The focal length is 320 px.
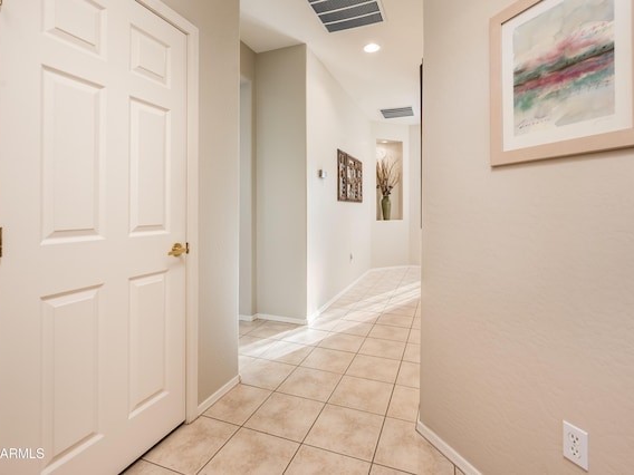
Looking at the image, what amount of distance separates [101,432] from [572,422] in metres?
1.75

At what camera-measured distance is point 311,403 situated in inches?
77.2

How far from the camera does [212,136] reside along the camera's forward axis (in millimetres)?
1934

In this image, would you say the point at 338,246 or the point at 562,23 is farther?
the point at 338,246

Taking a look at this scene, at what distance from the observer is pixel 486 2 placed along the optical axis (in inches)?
50.3

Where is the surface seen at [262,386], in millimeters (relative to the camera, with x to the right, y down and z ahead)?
(-369, 1017, 2171)

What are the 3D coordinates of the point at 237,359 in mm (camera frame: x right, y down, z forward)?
(-550, 843, 2197)

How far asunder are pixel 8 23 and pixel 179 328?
138cm

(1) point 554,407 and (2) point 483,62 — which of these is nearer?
(1) point 554,407

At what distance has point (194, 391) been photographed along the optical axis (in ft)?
5.89

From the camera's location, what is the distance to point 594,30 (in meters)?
0.91

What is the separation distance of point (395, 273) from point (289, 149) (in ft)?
12.2

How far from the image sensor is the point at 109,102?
1334 mm

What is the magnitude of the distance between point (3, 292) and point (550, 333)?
1.79 metres

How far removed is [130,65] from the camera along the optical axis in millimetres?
1420

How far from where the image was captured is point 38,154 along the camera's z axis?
1.11 m

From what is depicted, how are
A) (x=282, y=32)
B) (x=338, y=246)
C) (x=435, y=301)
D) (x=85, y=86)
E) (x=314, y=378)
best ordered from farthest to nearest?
(x=338, y=246) → (x=282, y=32) → (x=314, y=378) → (x=435, y=301) → (x=85, y=86)

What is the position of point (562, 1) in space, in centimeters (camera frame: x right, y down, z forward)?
(78, -75, 100)

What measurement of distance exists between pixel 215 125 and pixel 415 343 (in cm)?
244

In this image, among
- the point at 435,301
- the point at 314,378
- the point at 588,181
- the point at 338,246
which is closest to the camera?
the point at 588,181

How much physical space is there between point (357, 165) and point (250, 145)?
2317 mm

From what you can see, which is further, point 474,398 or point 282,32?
point 282,32

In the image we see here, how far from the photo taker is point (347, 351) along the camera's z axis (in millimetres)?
2716
